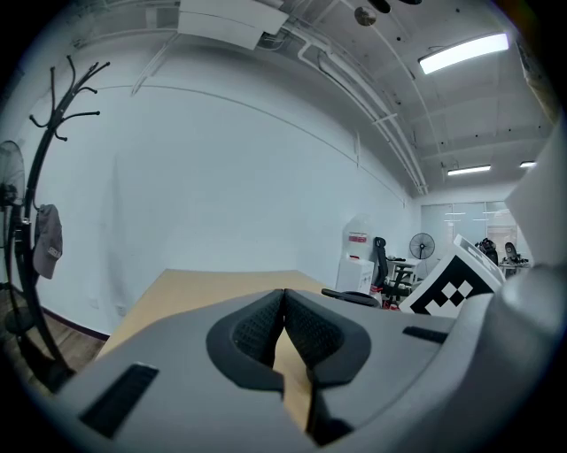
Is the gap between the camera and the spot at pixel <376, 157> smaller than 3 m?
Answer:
Yep.
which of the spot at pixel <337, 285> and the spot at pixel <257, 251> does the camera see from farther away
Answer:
The spot at pixel <337, 285>.
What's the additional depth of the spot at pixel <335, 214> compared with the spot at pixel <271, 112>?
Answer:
0.35 m.
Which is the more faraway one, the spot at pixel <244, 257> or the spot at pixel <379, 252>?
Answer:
The spot at pixel <379, 252>.
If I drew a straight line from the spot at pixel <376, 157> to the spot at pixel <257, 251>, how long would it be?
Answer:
2.66 m.
